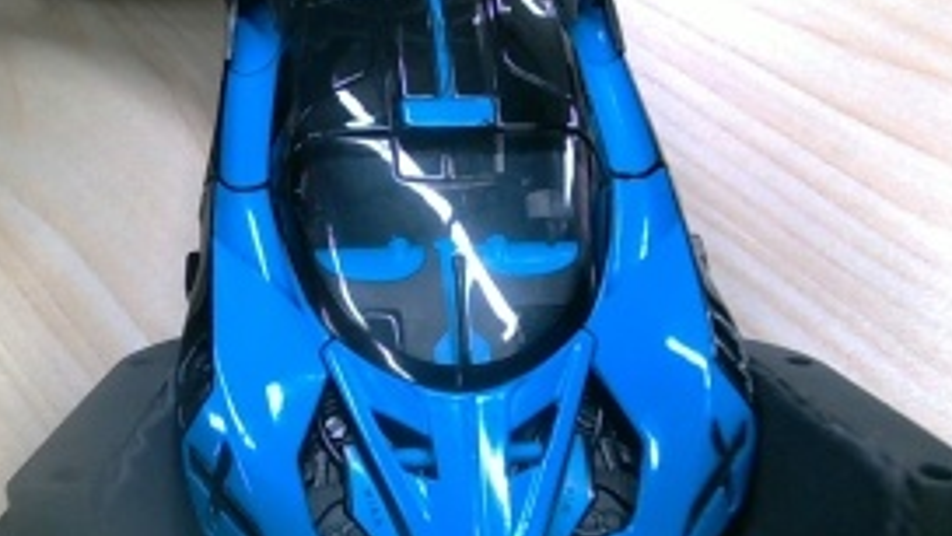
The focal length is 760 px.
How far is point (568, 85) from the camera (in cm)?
8.8
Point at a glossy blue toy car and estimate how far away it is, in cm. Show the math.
Location: (467, 415)
Edge pixels: (190, 317), (726, 317)
Apparent size = 726 − 190 = 536 px
Physical size ≈ 5.7 cm
Depth = focal length × physical size / apparent size = 760 × 5.7 / 536 = 8.1 cm
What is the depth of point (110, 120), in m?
0.142
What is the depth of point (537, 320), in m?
0.079
